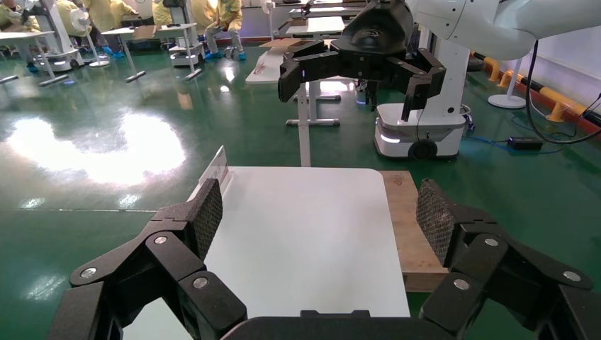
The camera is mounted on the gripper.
Give me the difference in range between the spot at (221,112) and the spot at (42,158), the first being farther. Use metres. Format: JSON
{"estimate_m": 0.83}
Give me the difference in range between the spot at (183,49) and the spot at (137,168), the first being farther. Use metres. Format: JSON
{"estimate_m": 2.45}
Give me the difference in range between the spot at (233,129) and the spot at (108,195), the first being farther. Use metres. Format: JSON
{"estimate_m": 0.91}
The spot at (108,195) from the spot at (233,129), distance? Use metres. Format: JSON
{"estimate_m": 1.31}
Along the viewing direction, how far away is the spot at (77,77)? Use metres. Format: JSON
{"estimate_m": 4.49}
How far does the spot at (183,49) sit from the spot at (77,77)? Use metres. Format: JSON
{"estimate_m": 1.59}
